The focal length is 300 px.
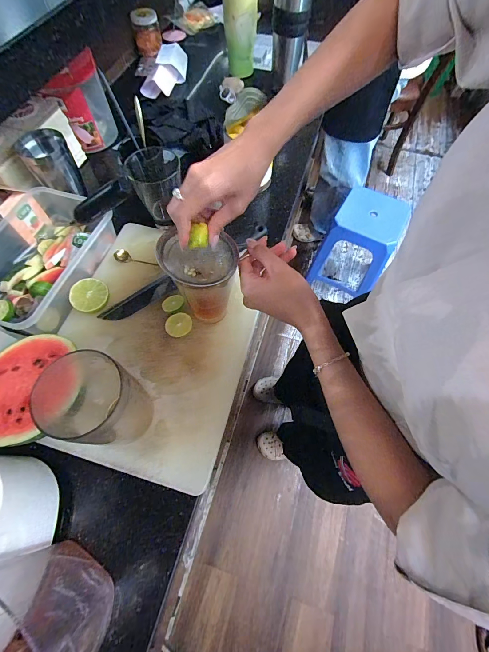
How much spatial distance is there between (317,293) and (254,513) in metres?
0.999

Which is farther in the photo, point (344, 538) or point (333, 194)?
point (333, 194)

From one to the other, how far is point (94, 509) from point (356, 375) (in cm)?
37.2

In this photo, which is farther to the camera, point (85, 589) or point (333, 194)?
point (333, 194)

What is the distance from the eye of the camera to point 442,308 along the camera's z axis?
194mm

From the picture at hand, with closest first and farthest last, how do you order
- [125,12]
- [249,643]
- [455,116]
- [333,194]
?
[125,12]
[249,643]
[333,194]
[455,116]

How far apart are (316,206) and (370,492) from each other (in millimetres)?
1464

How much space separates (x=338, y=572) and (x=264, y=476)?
37.7cm

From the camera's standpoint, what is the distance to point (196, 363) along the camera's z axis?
0.458 metres

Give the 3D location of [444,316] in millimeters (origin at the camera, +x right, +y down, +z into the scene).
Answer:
(127, -7, 189)

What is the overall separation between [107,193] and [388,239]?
1001mm

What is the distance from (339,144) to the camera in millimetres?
1150

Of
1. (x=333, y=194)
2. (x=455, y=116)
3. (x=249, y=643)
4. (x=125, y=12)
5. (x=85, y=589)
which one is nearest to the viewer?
(x=85, y=589)

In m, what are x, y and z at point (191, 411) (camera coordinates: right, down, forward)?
(-0.076, 0.120, 0.426)

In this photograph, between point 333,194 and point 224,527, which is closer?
point 224,527

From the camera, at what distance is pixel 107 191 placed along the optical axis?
1.546 ft

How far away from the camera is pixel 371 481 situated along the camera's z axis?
0.908 ft

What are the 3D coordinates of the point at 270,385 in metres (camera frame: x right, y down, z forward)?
(0.110, 0.250, 1.282)

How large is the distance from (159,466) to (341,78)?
500 millimetres

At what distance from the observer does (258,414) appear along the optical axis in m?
1.258

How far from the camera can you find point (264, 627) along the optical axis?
988 mm

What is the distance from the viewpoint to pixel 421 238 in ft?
0.736

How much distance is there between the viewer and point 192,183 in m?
0.300
